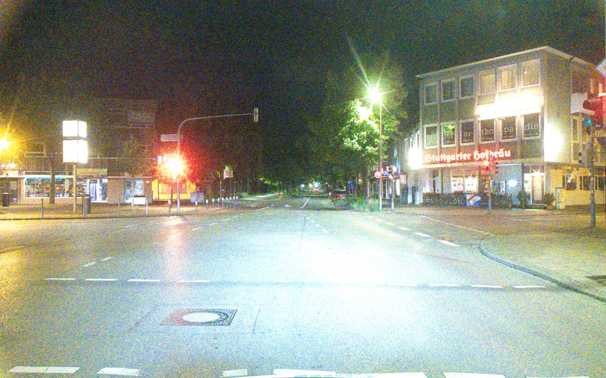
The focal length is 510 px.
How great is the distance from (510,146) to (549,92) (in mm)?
4136

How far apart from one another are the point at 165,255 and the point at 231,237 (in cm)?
475

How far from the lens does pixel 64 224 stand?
73.5 feet

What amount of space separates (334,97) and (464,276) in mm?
33065

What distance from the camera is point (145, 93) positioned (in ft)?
187

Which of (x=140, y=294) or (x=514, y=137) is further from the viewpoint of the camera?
(x=514, y=137)

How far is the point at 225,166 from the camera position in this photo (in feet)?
197

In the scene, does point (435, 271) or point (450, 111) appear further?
point (450, 111)

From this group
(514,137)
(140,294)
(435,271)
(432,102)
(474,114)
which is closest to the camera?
(140,294)

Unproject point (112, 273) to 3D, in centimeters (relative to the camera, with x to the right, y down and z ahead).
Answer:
(-350, 149, 912)

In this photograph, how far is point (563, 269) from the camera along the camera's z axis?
932 cm

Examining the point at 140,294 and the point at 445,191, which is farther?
the point at 445,191

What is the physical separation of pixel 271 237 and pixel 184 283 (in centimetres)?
815

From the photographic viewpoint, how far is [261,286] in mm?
7933

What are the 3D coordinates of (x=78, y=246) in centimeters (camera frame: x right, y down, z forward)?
(-605, 154, 1344)

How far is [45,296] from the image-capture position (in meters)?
7.02

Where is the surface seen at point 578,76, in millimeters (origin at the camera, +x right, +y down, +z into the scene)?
(19998, -7732, 37631)

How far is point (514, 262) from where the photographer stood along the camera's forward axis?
10564mm

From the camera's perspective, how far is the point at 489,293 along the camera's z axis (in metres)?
7.76

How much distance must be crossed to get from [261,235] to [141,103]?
131 feet

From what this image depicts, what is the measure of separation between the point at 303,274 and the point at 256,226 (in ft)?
41.0

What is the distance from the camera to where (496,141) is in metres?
36.0

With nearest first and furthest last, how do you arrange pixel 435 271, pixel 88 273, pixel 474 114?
1. pixel 88 273
2. pixel 435 271
3. pixel 474 114
